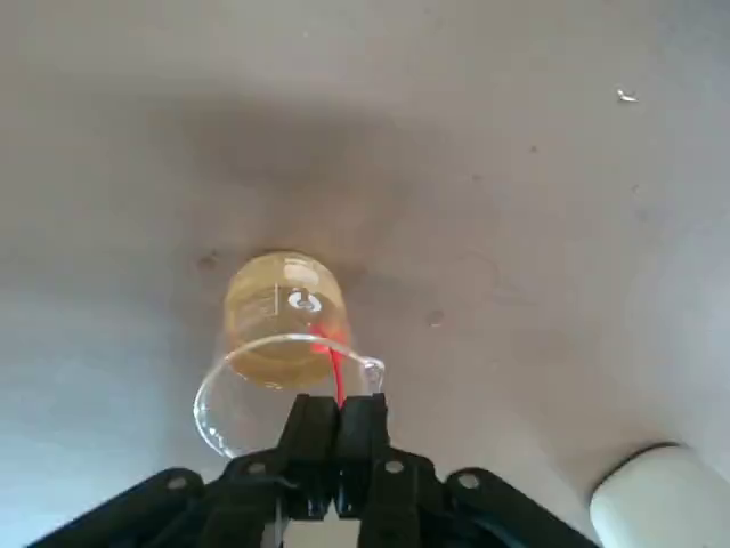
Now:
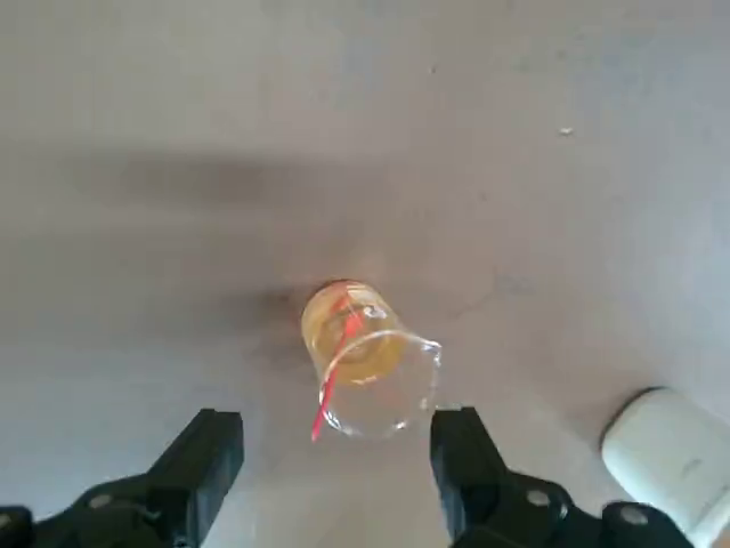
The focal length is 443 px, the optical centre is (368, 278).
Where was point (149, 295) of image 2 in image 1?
[26, 225]
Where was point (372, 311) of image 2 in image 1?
[302, 299]
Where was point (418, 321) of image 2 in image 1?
[383, 317]
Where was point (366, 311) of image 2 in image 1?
[293, 298]
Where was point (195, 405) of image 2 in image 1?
[87, 372]
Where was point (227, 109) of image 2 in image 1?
out of view
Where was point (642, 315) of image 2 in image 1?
[675, 358]
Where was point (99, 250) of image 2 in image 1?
out of view
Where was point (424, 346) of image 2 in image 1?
[363, 361]
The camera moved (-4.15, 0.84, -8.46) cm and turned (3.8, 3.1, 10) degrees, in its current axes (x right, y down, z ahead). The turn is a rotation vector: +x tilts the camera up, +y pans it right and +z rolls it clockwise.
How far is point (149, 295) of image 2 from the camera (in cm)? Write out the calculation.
Match in image 1: (26, 225)
Lens distortion: small
Without the rotation = (26, 225) rotated by (-3.8, -3.1, -10) degrees = (-15, 318)
Disparity in x = -15 - 149 = -164 px
Pixels from centre = -15 - 368 = -383 px
Depth = (focal length * move right - pixels from centre * move ahead) / disparity = (443 * (-4.15) - (-383) * (-8.46)) / (-164) = (-1838.45 - 3240.18) / (-164) = -5078.63 / (-164) = 31.0 cm
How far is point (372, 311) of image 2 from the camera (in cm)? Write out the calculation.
Match in image 1: (302, 299)
Lens distortion: small
Without the rotation = (302, 299) rotated by (-3.8, -3.1, -10) degrees = (284, 342)
Disparity in x = 284 - 372 = -88 px
Pixels from centre = 284 - 368 = -84 px
Depth = (focal length * move right - pixels from centre * move ahead) / disparity = (443 * (-4.15) - (-84) * (-8.46)) / (-88) = (-1838.45 - 710.64) / (-88) = -2549.09 / (-88) = 29.0 cm
